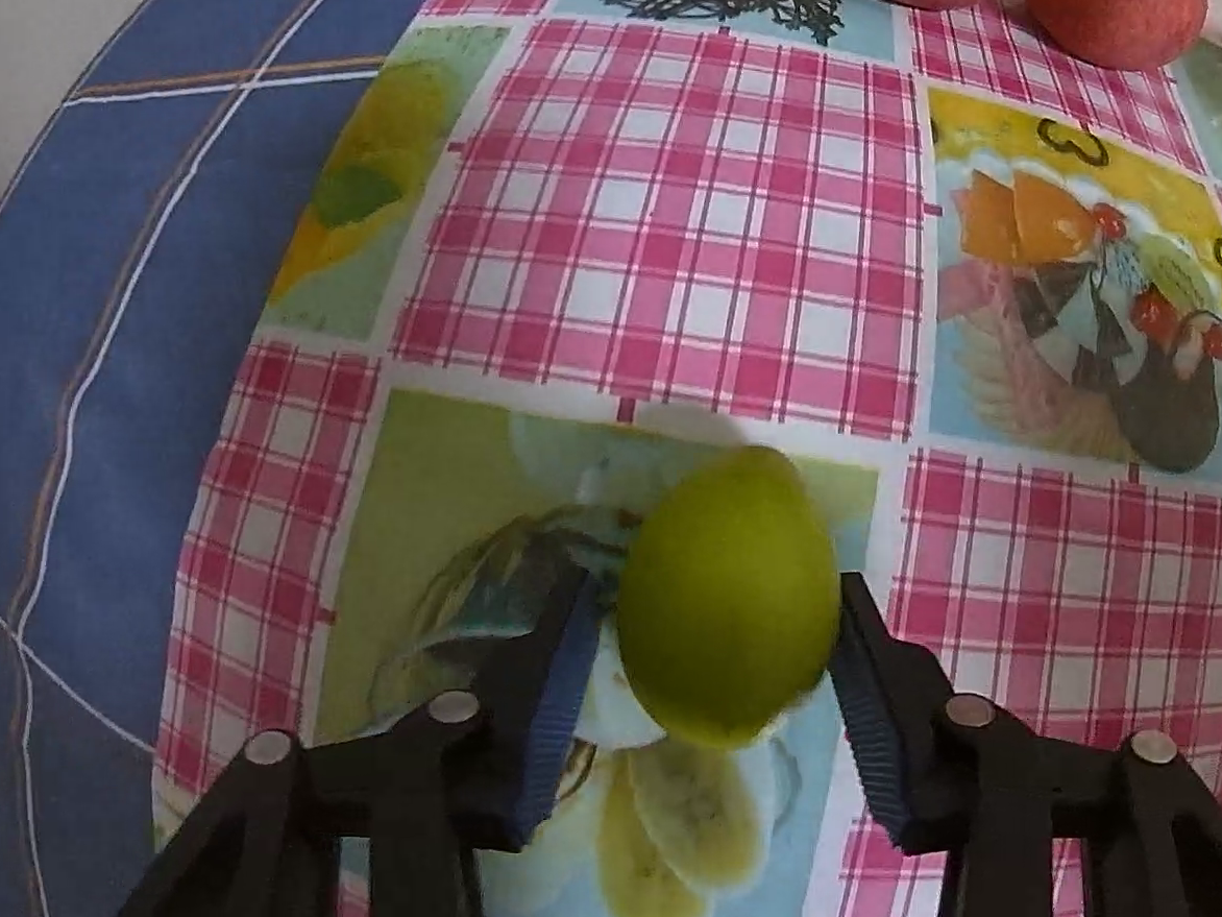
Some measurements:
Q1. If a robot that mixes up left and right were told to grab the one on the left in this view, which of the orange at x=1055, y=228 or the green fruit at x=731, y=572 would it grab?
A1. The orange.

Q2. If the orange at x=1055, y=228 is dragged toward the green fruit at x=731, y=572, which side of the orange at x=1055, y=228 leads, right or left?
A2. Left.

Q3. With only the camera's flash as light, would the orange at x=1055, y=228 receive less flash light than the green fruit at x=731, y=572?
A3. Yes.

